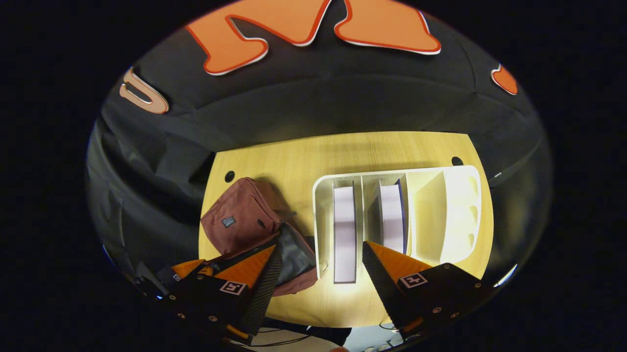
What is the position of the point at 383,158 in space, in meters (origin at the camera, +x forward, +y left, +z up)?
(0.453, -0.217, 0.076)

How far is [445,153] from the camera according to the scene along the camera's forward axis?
403mm

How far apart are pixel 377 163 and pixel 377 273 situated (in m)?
0.412

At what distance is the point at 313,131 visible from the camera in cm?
44.7

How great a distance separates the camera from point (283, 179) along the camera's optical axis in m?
0.493

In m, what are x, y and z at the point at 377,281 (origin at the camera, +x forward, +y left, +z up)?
(0.089, -0.049, -0.088)

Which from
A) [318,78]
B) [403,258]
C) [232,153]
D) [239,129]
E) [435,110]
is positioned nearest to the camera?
[403,258]

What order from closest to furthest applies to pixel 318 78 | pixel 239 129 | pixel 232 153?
pixel 318 78 → pixel 239 129 → pixel 232 153

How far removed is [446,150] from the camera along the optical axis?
0.403 meters

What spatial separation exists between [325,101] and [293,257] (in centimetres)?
42.1

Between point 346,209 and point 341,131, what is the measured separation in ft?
1.094

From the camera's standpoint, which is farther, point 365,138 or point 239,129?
point 365,138

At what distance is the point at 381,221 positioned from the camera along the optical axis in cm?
18.9

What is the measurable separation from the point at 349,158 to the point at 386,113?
19.7 centimetres

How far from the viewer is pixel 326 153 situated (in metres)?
0.498

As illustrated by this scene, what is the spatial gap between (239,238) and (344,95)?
46.5 cm

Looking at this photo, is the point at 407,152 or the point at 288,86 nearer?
the point at 288,86

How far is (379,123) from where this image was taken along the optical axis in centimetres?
38.8

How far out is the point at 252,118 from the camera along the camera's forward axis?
33.6cm

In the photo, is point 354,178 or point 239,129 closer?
point 354,178

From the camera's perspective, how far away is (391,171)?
0.250m

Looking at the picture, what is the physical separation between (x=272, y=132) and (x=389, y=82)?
341 mm

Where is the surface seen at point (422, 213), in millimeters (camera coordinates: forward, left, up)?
(321, -274, -97)
